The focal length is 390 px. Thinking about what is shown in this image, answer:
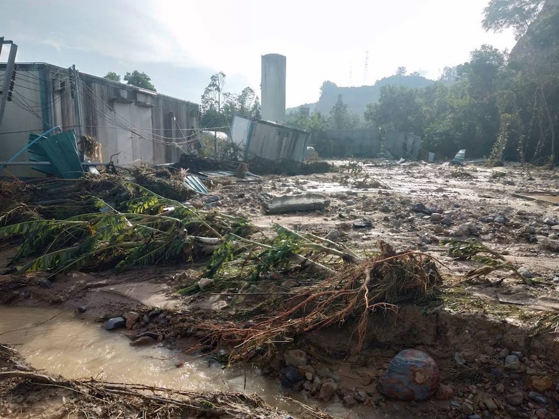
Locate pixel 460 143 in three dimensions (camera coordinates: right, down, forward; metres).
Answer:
(11.43, -4.16, 24.56)

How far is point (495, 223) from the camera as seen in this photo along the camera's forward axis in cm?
540

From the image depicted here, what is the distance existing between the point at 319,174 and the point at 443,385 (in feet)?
41.3

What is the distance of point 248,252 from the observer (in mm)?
4027

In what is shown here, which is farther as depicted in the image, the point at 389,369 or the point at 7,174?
the point at 7,174

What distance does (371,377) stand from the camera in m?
2.37

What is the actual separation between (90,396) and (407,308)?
2041 millimetres

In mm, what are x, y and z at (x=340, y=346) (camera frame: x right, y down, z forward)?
(411, 932, 2643)

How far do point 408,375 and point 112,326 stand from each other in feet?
7.43

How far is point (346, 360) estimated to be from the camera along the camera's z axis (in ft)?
8.32

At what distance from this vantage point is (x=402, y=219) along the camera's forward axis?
5.92 metres

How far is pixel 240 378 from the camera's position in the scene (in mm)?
2484

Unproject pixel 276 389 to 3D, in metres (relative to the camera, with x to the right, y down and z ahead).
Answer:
(-0.02, 1.10, 2.38)

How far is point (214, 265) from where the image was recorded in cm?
369

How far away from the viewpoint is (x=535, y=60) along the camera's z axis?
19.0 metres

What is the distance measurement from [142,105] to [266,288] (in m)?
10.6

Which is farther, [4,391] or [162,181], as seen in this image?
[162,181]

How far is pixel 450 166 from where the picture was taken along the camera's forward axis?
18531 mm

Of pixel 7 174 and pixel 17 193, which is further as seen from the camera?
pixel 7 174

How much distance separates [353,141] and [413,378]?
87.4 feet

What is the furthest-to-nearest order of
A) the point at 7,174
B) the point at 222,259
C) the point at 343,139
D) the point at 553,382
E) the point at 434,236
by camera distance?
the point at 343,139 > the point at 7,174 > the point at 434,236 > the point at 222,259 > the point at 553,382

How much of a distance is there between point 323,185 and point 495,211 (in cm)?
534

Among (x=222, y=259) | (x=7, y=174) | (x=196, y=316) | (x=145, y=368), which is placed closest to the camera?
(x=145, y=368)
